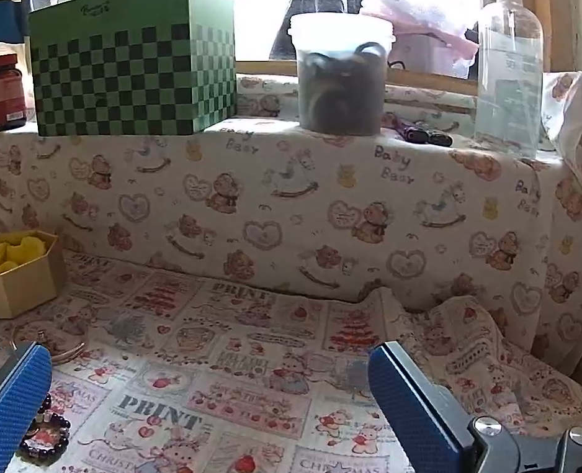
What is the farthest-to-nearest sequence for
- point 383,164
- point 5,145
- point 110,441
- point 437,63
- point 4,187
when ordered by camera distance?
point 437,63 > point 4,187 > point 5,145 > point 383,164 > point 110,441

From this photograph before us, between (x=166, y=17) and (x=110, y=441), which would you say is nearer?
(x=110, y=441)

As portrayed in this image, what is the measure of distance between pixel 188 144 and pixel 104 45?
0.119 meters

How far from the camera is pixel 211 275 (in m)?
0.374

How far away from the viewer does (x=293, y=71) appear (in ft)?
1.448

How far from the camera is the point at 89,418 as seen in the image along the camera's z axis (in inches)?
7.42

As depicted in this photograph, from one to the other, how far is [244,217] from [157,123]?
112 millimetres

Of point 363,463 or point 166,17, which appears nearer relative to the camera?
point 363,463

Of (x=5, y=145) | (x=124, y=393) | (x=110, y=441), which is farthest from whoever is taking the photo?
(x=5, y=145)

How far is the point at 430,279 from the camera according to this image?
33.5 centimetres

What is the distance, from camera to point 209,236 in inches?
14.06

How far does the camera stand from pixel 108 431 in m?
0.183

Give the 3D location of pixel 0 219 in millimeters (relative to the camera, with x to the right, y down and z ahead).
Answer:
(-380, -23, 396)

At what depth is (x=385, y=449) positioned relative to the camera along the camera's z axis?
192mm

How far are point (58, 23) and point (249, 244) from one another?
279 mm

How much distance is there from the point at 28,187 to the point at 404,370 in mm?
442

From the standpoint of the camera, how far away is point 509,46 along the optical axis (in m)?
0.291

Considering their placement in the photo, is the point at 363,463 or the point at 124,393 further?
the point at 124,393

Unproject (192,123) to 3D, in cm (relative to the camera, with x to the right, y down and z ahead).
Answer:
(-7.7, -9.2, 29.2)

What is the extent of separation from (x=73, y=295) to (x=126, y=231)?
93 mm

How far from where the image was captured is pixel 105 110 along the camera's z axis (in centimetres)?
29.5

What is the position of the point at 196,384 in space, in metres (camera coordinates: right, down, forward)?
(-0.059, 0.097, 0.231)

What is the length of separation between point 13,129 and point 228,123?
293mm
